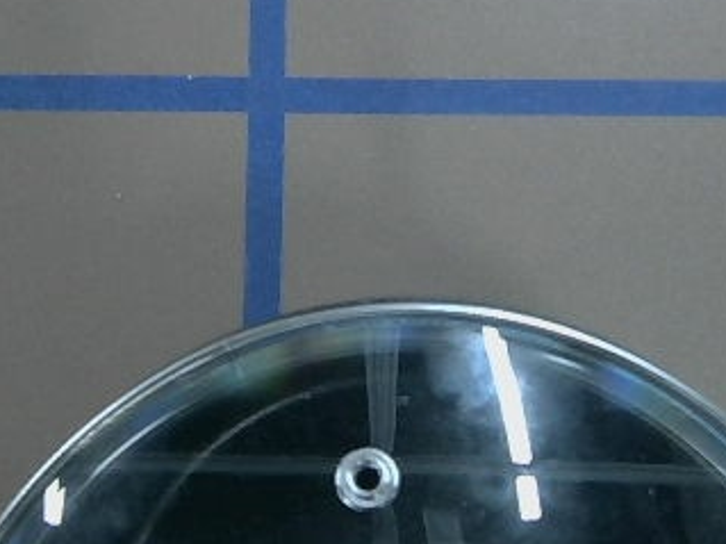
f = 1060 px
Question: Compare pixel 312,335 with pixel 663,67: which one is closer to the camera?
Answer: Pixel 312,335

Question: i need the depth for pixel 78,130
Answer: 29 centimeters

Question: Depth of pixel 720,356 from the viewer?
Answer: 28 centimeters

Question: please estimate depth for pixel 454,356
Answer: 25 centimeters

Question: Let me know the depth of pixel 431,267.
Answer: 29 centimeters

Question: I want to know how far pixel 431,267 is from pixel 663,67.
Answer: 9 centimeters

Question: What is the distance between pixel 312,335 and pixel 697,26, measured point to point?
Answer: 14 centimeters

